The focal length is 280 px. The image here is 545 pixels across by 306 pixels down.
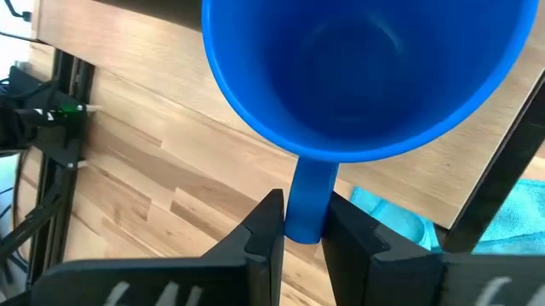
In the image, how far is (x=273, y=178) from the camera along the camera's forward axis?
1.184 ft

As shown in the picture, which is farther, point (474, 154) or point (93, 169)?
point (93, 169)

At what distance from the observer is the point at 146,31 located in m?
0.224

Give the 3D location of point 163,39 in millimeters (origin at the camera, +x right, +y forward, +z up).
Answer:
(-90, 219, 91)

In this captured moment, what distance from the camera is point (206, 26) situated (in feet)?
0.263

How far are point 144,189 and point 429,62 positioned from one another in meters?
0.452

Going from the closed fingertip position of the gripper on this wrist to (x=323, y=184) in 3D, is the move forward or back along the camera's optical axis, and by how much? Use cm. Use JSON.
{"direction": "back", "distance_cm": 1.8}

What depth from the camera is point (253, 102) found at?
87 mm

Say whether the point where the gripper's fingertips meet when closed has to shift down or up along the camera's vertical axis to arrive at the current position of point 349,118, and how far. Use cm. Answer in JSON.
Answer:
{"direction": "up", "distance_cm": 3.6}

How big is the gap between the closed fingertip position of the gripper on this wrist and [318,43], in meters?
0.082

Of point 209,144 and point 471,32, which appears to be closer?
point 471,32

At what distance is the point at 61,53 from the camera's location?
456mm

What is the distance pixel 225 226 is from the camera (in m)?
0.400

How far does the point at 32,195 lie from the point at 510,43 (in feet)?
2.531

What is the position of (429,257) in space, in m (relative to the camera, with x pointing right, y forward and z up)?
(0.022, 0.039, -0.015)

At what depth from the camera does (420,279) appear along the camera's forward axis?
0.135 feet

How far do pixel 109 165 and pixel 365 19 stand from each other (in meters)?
0.486

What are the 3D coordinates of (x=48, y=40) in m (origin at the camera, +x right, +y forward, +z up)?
(-0.230, 0.275, 0.114)

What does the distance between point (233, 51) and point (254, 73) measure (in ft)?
0.047

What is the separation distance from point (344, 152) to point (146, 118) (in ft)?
1.400

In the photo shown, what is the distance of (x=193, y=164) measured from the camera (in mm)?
408

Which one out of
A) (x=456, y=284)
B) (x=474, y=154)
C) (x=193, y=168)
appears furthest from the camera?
(x=193, y=168)

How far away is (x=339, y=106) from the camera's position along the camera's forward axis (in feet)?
0.465

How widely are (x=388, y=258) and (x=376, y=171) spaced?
12.2 cm

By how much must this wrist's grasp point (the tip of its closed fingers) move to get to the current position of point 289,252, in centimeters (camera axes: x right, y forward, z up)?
(0.6, 25.8, -11.4)

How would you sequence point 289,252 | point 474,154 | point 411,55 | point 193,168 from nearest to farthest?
point 411,55 < point 474,154 < point 289,252 < point 193,168
